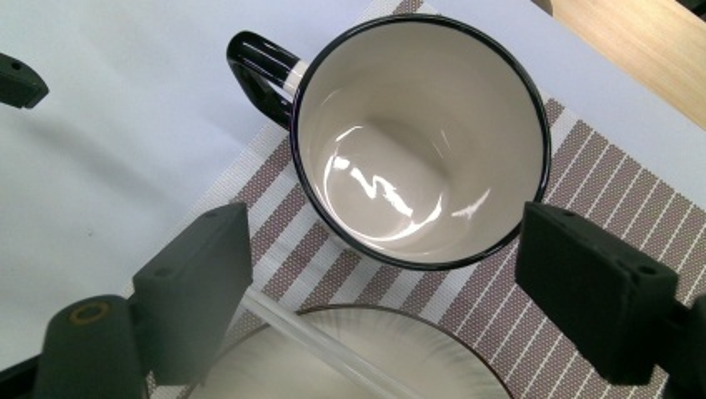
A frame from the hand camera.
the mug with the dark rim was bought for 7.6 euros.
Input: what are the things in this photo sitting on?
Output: they're on a brown and white striped placemat laid over a white surface.
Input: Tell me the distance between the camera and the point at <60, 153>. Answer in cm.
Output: ~21 centimeters.
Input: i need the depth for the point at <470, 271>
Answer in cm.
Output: ~21 centimeters.
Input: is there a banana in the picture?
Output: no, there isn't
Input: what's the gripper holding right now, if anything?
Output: nothing, it's open
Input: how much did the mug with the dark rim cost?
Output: it cost 7.6 euros.
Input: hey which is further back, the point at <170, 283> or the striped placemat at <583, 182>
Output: The striped placemat at <583, 182>.
